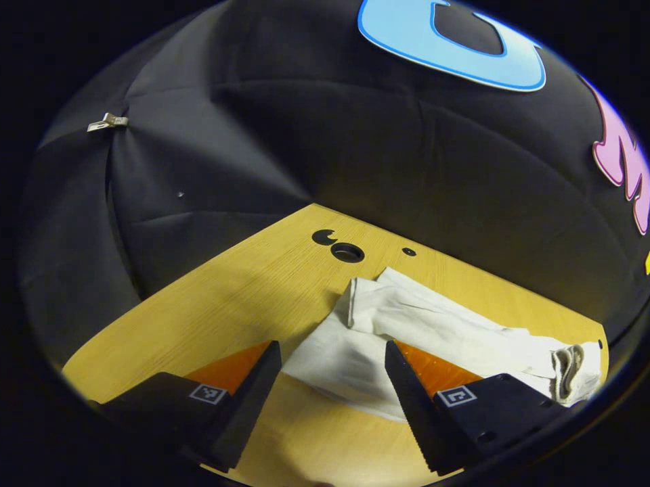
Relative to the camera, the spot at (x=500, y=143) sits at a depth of 8 inches.
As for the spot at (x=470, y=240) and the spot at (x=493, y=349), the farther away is the spot at (x=470, y=240).
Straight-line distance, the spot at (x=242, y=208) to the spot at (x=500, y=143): 21 inches.
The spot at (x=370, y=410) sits 5 inches from the camera.
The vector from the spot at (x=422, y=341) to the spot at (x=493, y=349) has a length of 5 inches.
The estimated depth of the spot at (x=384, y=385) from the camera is 5 inches.
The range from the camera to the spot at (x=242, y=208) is 19 inches.
